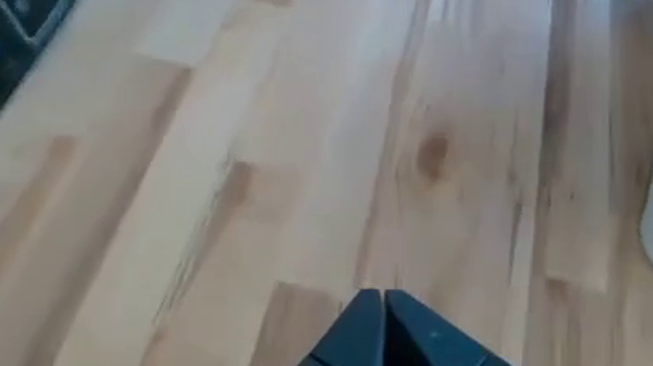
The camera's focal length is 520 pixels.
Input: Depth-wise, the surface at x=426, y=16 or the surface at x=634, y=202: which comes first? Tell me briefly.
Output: Closer: the surface at x=634, y=202
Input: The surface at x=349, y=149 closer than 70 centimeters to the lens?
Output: Yep.
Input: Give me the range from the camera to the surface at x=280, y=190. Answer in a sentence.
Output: The surface at x=280, y=190 sits about 29.4 centimeters away.
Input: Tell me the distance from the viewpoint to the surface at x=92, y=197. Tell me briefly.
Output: About 28.4 centimeters from the camera.
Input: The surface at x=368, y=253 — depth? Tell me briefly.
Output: Around 27.9 centimeters.
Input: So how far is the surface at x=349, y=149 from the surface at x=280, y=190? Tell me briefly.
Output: Just about 4.9 centimeters.
